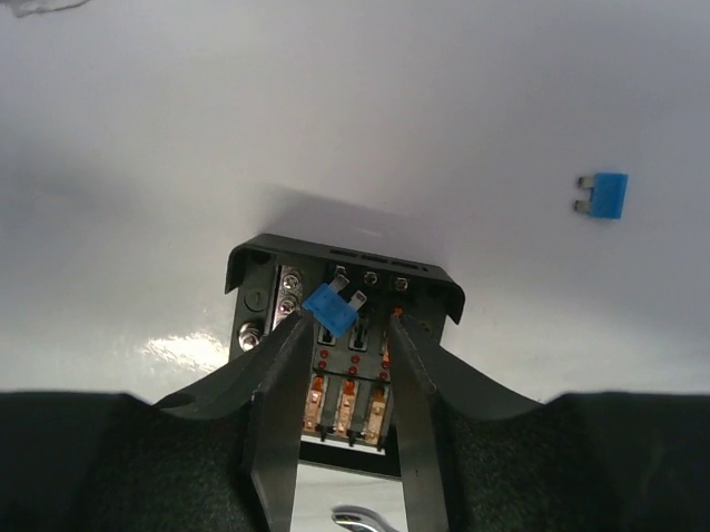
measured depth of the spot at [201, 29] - 17.3 centimetres
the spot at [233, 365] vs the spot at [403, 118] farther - the spot at [403, 118]
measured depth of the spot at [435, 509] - 7.0 centimetres
